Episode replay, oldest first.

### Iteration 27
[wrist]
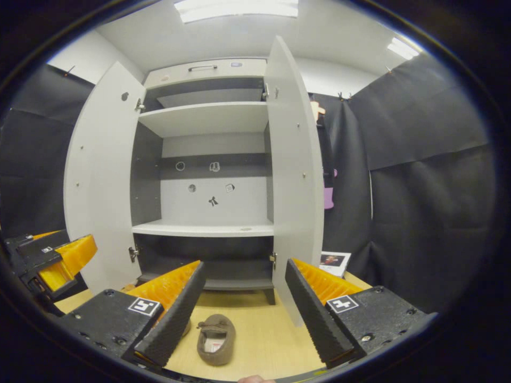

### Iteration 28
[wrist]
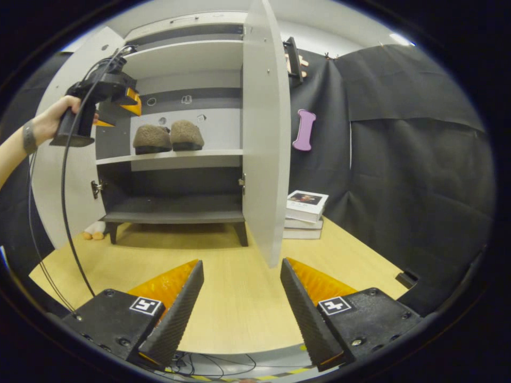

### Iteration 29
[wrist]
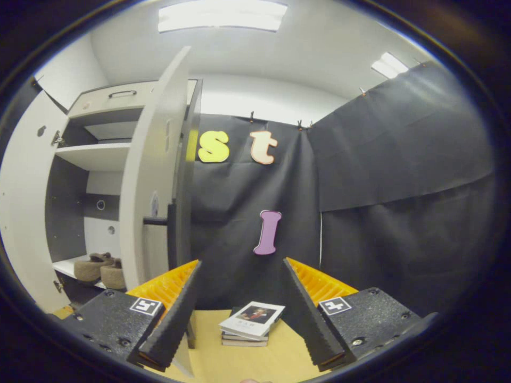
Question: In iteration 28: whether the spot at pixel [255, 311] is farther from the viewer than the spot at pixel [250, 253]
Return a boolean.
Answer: False

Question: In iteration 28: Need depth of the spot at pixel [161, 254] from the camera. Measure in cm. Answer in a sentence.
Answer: I'd say 43.3 centimetres.

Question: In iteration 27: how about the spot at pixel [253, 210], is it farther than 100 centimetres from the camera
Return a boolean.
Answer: False

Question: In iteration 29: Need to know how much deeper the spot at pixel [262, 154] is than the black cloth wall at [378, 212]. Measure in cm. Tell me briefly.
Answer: About 38.4 centimetres further away.

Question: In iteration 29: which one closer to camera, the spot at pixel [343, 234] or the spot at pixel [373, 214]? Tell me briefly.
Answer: The spot at pixel [373, 214].

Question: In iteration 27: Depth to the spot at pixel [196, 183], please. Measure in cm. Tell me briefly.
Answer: Roughly 72.1 centimetres.

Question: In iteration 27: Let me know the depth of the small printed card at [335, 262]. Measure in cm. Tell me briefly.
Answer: Approximately 64.0 centimetres.

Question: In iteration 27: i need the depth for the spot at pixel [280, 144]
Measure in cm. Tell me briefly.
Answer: 40.1 centimetres or so.

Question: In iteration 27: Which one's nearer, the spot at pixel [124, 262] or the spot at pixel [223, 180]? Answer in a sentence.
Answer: It's the spot at pixel [124, 262].

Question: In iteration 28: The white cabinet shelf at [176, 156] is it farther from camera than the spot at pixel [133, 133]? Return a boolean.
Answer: False

